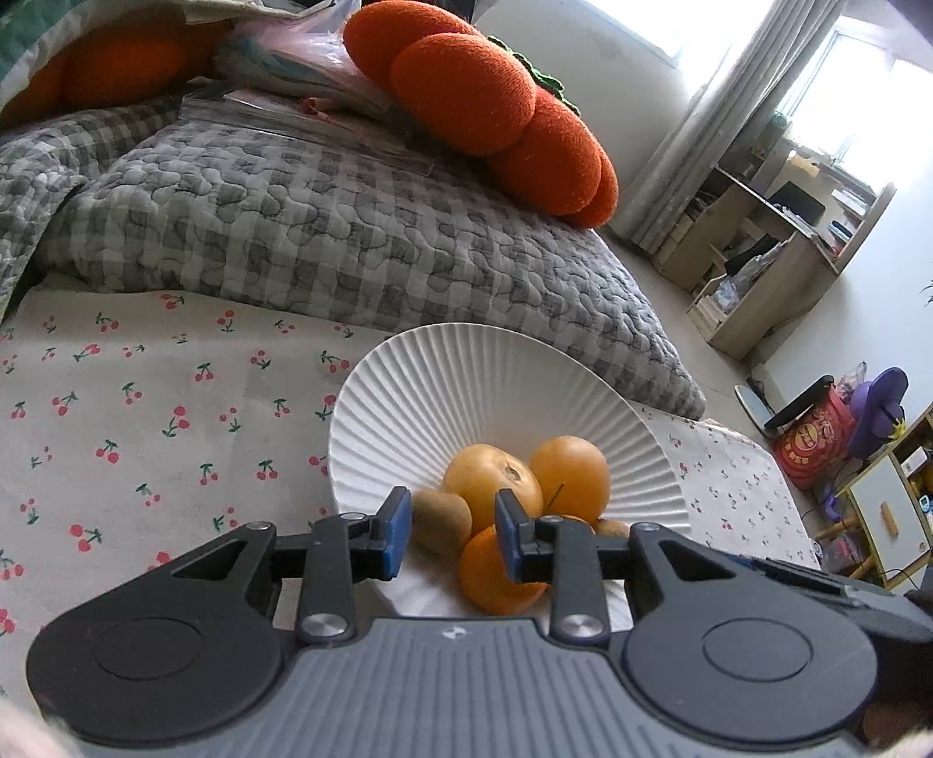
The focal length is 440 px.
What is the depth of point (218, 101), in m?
0.272
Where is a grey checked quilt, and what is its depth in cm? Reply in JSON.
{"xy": [326, 233], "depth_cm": 25.5}
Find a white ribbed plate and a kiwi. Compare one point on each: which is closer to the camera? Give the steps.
White ribbed plate: at (466, 385), depth ≈ 25.5 cm
Kiwi: at (440, 522), depth ≈ 16.9 cm
Compare the depths: 16.9 < 25.5
Closer: kiwi
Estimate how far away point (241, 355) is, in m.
0.226
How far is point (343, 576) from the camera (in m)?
0.076
